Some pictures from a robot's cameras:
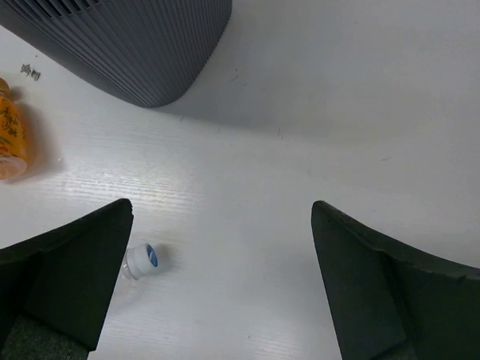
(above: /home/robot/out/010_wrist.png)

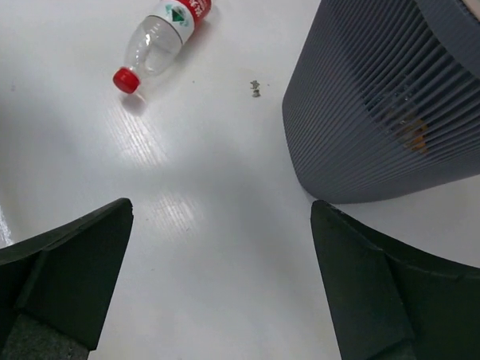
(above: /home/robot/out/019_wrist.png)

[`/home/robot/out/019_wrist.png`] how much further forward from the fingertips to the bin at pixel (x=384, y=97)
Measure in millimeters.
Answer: 100 mm
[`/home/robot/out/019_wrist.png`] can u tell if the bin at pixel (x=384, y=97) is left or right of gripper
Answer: Right
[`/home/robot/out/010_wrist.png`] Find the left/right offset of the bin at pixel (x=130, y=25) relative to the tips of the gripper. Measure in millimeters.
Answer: Left 66 mm
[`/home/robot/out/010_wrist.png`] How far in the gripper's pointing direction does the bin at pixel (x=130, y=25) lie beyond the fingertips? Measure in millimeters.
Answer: 132 mm
